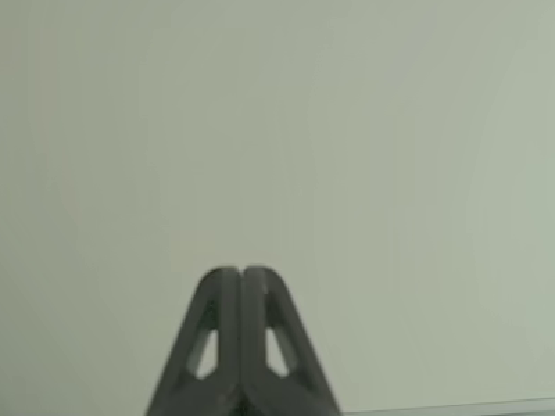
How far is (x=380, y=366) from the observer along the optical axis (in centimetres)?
84.5

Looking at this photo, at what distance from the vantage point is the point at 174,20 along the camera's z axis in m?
0.607

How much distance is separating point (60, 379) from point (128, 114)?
0.380 meters

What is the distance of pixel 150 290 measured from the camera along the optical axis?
76.6 centimetres

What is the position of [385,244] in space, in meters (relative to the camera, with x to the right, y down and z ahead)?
(0.117, 0.040, 0.747)

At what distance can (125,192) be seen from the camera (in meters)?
0.697

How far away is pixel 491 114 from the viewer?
26.28 inches

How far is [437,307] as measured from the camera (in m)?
0.795

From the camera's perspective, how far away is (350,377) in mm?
847

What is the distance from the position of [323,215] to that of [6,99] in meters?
0.336

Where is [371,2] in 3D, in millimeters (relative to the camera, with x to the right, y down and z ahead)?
(82, -181, 608)

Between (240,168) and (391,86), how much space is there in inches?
6.58

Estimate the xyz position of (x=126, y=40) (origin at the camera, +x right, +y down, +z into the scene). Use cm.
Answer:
(-13.6, -15.0, 61.5)

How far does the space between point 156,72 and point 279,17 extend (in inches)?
4.87

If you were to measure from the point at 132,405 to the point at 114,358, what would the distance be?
0.282 feet

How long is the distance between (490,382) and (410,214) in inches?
11.33

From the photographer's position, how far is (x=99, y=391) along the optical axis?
854mm

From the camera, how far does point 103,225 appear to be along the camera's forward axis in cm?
71.8
